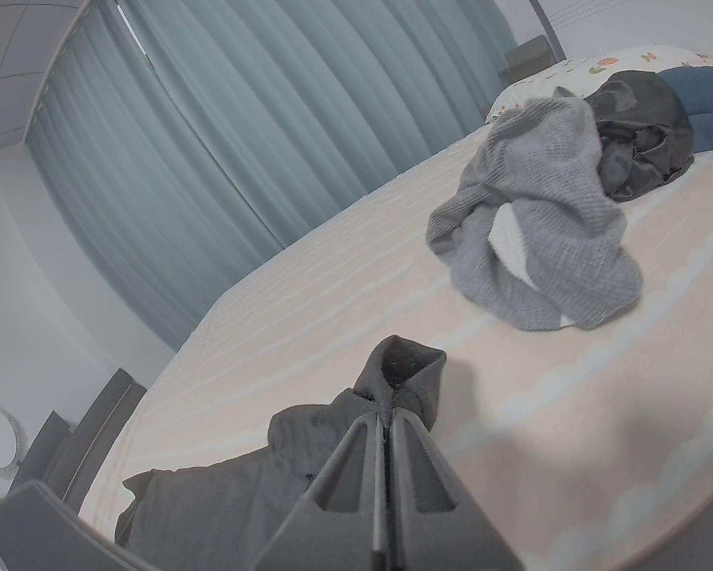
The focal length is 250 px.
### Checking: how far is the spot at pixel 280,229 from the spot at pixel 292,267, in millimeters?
811

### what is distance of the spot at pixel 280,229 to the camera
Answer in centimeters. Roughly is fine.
145

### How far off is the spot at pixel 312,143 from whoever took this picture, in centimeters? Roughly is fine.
120

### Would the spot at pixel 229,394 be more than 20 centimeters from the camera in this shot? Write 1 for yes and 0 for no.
1

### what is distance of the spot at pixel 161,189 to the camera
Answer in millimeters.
1349

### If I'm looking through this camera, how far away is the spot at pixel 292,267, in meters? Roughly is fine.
0.73

